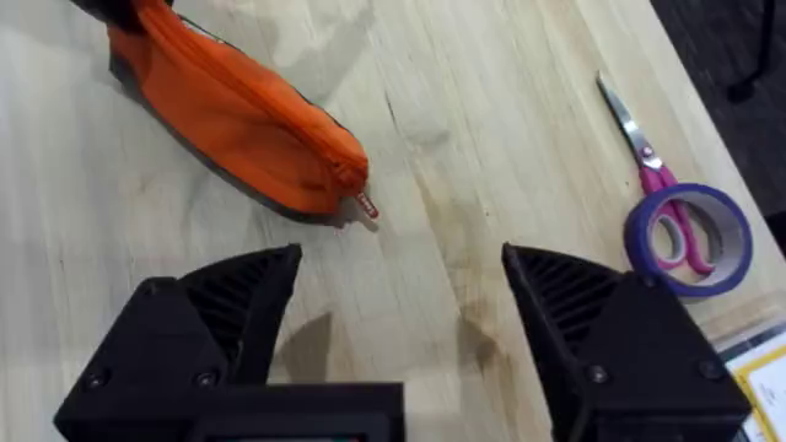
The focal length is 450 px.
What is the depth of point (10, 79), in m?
0.363
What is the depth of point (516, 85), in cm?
43.1
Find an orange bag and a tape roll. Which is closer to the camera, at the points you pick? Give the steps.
Orange bag: at (230, 106), depth ≈ 30.1 cm
Tape roll: at (725, 222), depth ≈ 39.1 cm
Compare the depths: 30.1 < 39.1
Closer to the camera: orange bag
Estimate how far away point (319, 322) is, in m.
0.344
